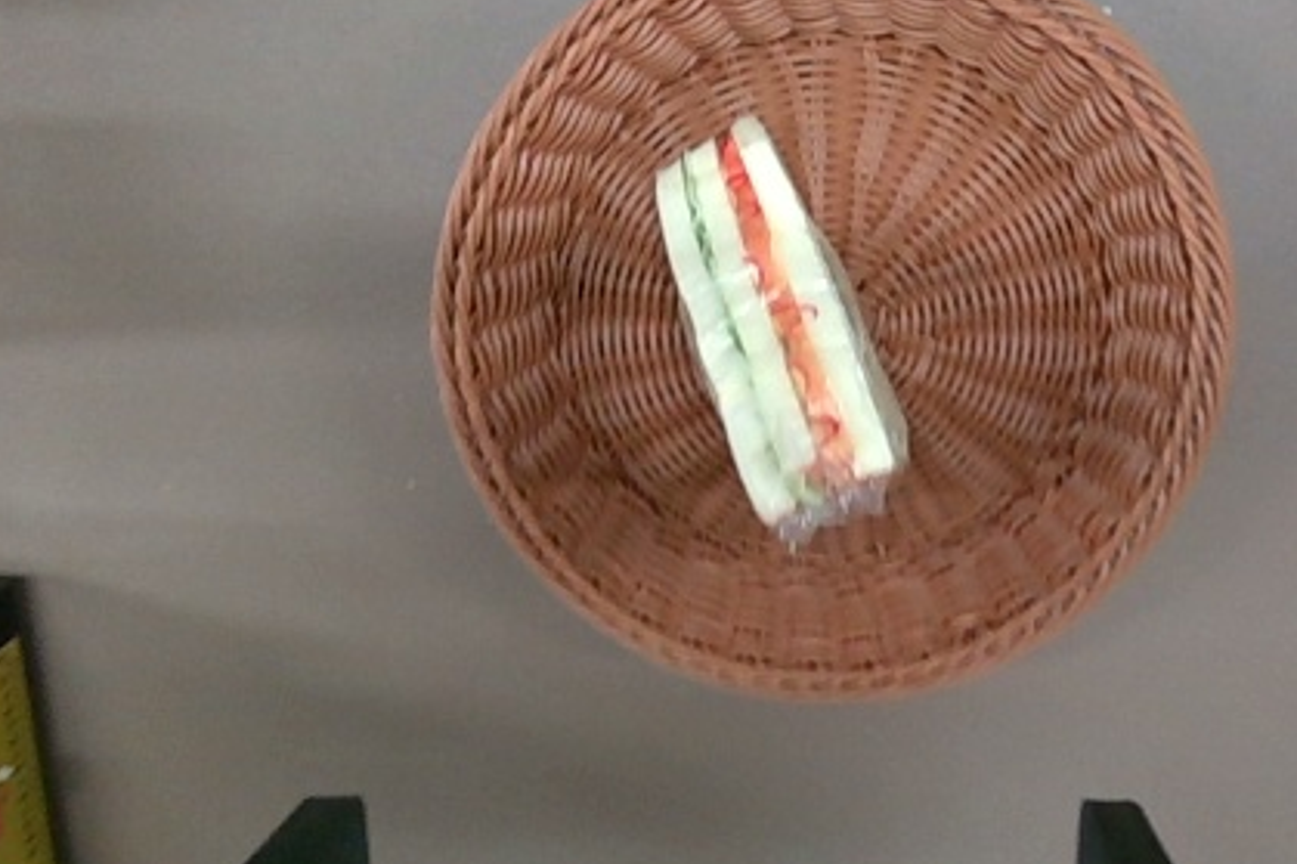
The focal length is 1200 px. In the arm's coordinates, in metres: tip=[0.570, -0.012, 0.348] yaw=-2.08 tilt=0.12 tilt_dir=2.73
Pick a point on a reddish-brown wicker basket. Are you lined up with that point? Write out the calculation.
Reddish-brown wicker basket: pixel (1063, 292)
Where the gripper would land: (771, 395)
Offset right in the image ~ 0.115 m
Offset up in the image ~ 0.015 m
Image right, in the arm's axes = (cos(yaw), sin(yaw)) = (cos(-2.08), sin(-2.08)) = (-0.487, -0.873)
Image up, in the arm's axes = (-sin(yaw), cos(yaw)) = (0.873, -0.487)
Move = offset right * image right + offset up * image up = 0.115 * (-0.487, -0.873) + 0.015 * (0.873, -0.487) = (-0.043, -0.108) m
Goal = tip + move = (0.570, -0.012) + (-0.043, -0.108) = (0.527, -0.120) m
Length of the move = sqrt((-0.043)**2 + (-0.108)**2) = 0.116 m
Lined up (within 0.02 m)? 0.116 >= 0.02, so no
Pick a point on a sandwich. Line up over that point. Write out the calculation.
Sandwich: pixel (769, 332)
Where the gripper would land: (771, 395)
Offset right in the image ~ 0.000 m
Offset up in the image ~ 0.017 m
Image right, in the arm's axes = (cos(yaw), sin(yaw)) = (cos(-2.08), sin(-2.08)) = (-0.487, -0.873)
Image up, in the arm's axes = (-sin(yaw), cos(yaw)) = (0.873, -0.487)
Move = offset right * image right + offset up * image up = 0.000 * (-0.487, -0.873) + 0.017 * (0.873, -0.487) = (0.015, -0.008) m
Goal = tip + move = (0.570, -0.012) + (0.015, -0.008) = (0.585, -0.020) m
Length of the move = sqrt(0.015**2 + (-0.008)**2) = 0.017 m
Lined up already (within 0.02 m)? 0.017 < 0.02, so yes
